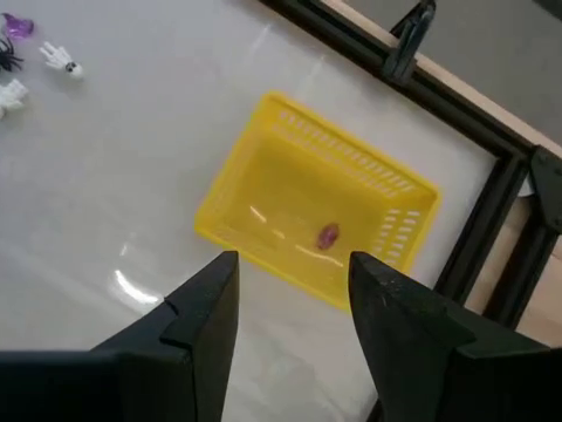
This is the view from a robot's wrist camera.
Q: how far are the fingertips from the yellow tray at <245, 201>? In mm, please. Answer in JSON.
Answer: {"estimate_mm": 210}
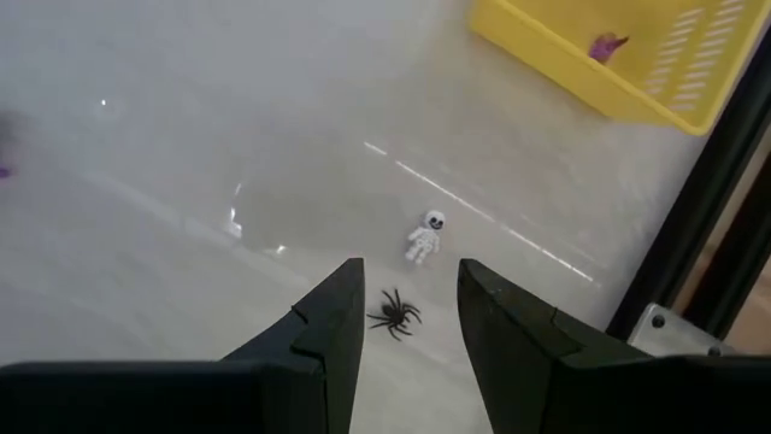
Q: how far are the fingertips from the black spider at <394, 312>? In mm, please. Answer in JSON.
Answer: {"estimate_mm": 154}
